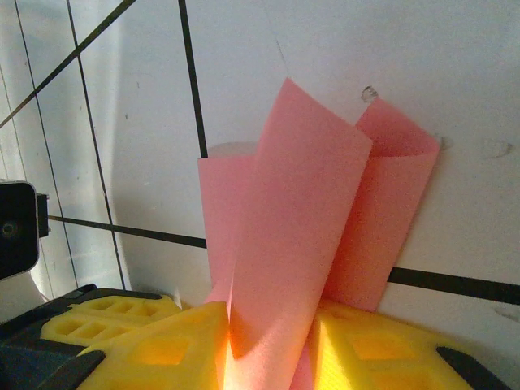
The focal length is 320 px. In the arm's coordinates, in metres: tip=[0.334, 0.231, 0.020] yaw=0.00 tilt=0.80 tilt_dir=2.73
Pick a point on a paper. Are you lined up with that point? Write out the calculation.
Paper: pixel (313, 204)
Where the gripper would land if lowered vertically: (267, 316)
Offset right in the image ~ 0.014 m
Offset up in the image ~ 0.034 m
Image right, in the arm's axes = (cos(yaw), sin(yaw)) = (cos(0.00), sin(0.00)) = (1.000, 0.000)
Image up, in the arm's axes = (-sin(yaw), cos(yaw)) = (0.000, 1.000)
Move = offset right * image right + offset up * image up = 0.014 * (1.000, 0.000) + 0.034 * (0.000, 1.000) = (0.014, 0.034) m
Goal = tip + move = (0.334, 0.231) + (0.014, 0.034) = (0.348, 0.265) m
Distance to move = sqrt(0.014**2 + 0.034**2) = 0.037 m
Lined up (within 0.02 m)? 0.037 >= 0.02, so no
